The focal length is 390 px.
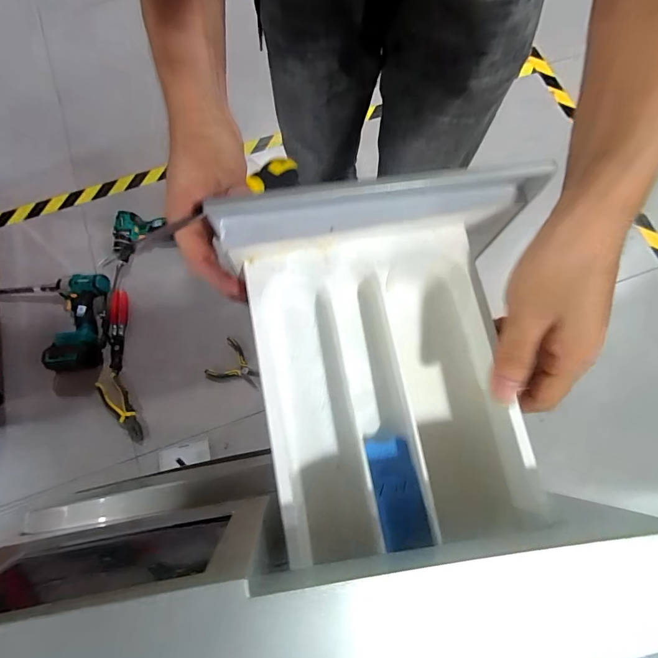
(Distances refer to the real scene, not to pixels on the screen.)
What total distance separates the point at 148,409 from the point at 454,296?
937mm

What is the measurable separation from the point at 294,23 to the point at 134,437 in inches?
36.52

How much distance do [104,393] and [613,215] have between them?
1107 millimetres

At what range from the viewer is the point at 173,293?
111.6 centimetres

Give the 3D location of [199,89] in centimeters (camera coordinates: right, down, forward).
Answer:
(-8.9, -16.5, 26.5)

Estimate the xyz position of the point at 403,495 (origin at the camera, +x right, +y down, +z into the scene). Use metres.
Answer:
(0.047, 0.105, 0.244)

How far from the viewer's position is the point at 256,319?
0.250 meters

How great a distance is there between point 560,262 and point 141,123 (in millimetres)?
1655

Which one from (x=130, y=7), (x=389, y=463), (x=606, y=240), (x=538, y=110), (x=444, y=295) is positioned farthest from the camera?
(x=130, y=7)

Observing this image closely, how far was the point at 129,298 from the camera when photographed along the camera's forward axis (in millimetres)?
1099

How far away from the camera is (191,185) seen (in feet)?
0.864

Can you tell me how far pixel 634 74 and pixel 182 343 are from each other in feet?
3.438

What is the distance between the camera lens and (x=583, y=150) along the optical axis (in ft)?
0.761

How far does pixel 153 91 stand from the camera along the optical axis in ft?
4.903

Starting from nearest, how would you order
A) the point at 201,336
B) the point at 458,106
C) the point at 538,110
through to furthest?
the point at 458,106, the point at 201,336, the point at 538,110

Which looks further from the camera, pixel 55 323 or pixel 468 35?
pixel 55 323

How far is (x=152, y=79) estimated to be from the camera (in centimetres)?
151.4

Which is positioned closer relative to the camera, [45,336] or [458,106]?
[458,106]

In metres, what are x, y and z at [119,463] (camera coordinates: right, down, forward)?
(-0.514, 0.330, 0.943)

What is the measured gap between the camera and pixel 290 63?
1.671 ft

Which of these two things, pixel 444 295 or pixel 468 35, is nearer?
pixel 444 295

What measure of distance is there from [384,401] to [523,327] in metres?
0.106

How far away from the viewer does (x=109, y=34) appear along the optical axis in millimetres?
1439
